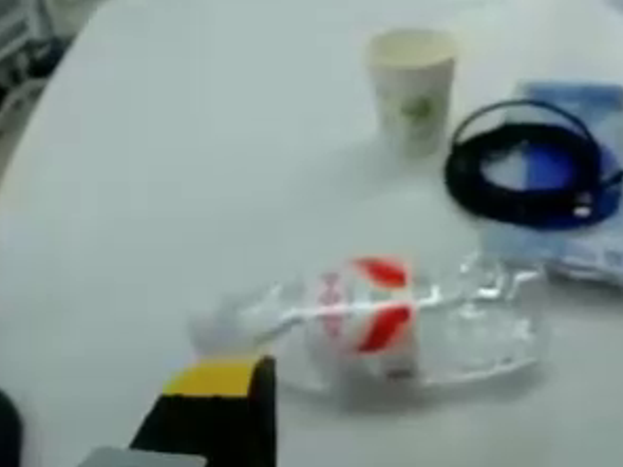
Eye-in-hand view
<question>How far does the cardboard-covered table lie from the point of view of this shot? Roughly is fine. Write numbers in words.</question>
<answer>not in this picture</answer>
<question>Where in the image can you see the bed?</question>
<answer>bed not visible</answer>
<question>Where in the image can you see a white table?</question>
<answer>[197, 121]</answer>
